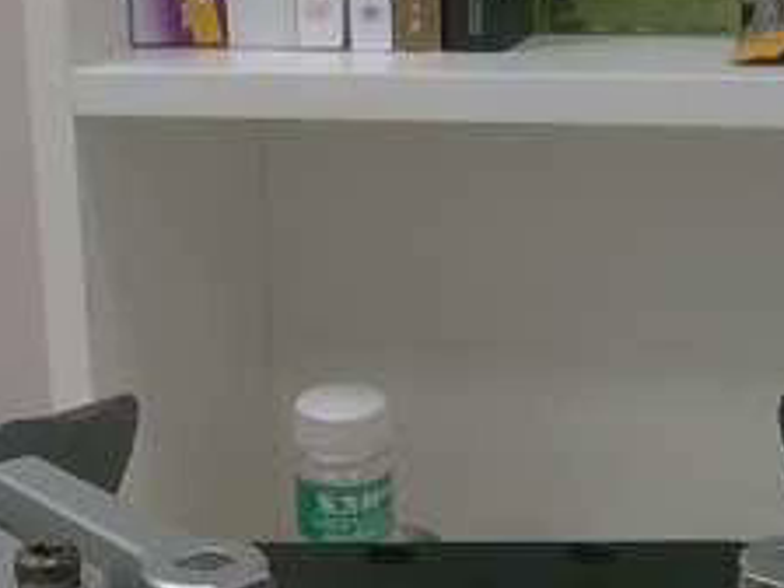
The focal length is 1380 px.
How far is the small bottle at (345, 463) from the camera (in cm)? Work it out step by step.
True size ~ 3.9 cm
Opposite edges: (299, 463), (393, 463)
Size in the image = 393 - 299 = 94 px
Distance from the camera = focal length * true size / size in the image = 1380 * 3.9 / 94 = 57.3 cm
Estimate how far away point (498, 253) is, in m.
0.758
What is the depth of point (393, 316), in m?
0.777
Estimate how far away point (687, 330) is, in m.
0.744
